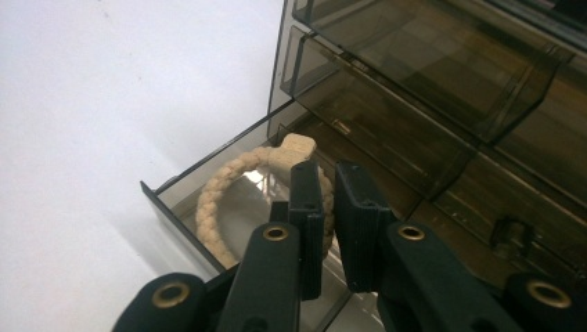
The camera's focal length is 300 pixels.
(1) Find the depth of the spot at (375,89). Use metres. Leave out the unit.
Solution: 0.102
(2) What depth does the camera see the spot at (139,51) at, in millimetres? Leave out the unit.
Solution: 185
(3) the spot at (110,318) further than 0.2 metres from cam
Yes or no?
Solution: No
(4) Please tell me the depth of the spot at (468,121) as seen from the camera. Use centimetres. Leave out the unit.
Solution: 8.7
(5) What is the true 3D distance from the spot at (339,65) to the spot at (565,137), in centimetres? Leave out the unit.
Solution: 6.7
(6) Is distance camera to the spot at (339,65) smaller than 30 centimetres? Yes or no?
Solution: Yes
